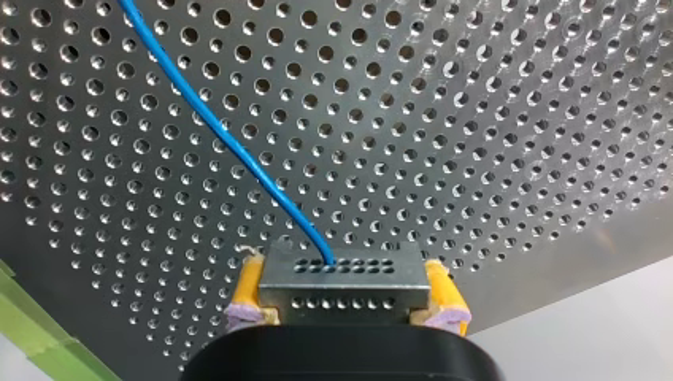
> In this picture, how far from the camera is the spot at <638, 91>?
Roughly 29.2 cm from the viewpoint.
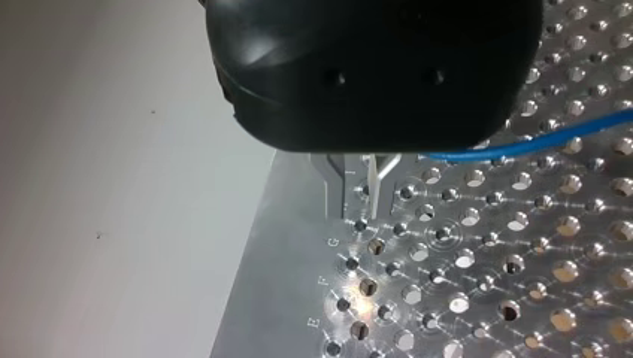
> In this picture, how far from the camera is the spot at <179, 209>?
Roughly 116.1 cm from the viewpoint.
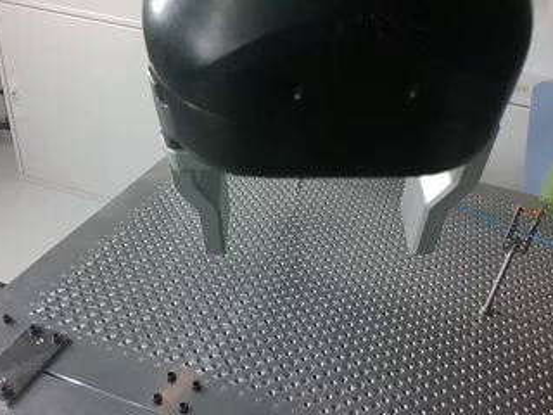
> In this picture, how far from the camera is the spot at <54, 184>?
Roughly 205.9 cm from the viewpoint.
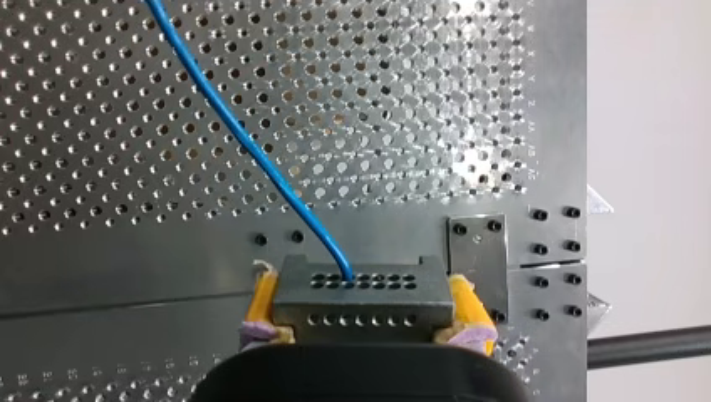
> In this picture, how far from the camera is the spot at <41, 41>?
Roughly 38.3 cm from the viewpoint.
